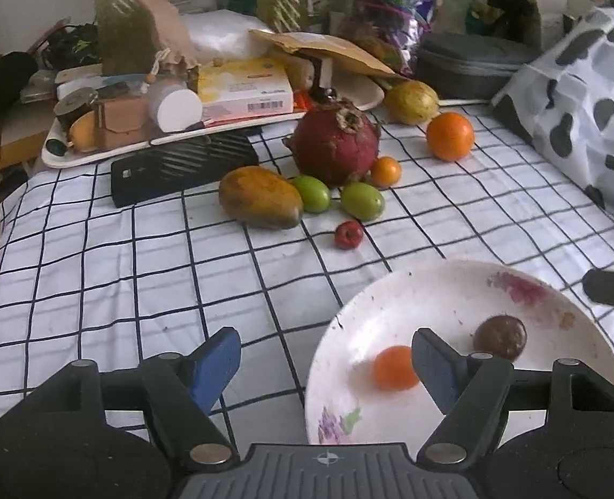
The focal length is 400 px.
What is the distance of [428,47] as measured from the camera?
0.48 m

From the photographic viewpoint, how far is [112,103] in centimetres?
35.5

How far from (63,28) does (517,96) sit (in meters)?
0.84

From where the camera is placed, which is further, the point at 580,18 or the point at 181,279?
the point at 580,18

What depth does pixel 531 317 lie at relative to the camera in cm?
24.3

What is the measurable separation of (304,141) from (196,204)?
4.32 inches

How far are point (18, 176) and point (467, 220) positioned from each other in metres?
0.82

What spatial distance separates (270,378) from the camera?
0.23 meters

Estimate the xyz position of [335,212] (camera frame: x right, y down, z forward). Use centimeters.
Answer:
(2.4, -3.1, 33.7)

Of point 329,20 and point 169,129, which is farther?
point 329,20

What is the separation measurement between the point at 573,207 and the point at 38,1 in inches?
46.47

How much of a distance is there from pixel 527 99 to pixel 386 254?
31.6cm

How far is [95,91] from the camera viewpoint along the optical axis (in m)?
0.39

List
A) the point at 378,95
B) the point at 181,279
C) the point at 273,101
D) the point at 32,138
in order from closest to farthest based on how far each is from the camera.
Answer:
the point at 181,279 < the point at 273,101 < the point at 378,95 < the point at 32,138

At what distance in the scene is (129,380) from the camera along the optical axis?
89 millimetres

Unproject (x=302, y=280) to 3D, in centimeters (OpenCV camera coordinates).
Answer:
(-0.3, 2.2, 28.6)

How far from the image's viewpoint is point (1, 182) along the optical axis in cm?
65.5

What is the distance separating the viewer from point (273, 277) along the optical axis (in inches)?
11.34

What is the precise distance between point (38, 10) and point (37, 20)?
0.083 ft

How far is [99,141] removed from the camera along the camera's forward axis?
1.219ft

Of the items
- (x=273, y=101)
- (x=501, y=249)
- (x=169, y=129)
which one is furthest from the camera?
(x=273, y=101)

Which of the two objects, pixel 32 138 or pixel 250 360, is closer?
pixel 250 360

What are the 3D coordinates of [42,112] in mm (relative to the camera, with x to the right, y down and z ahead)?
(-536, -271, 637)
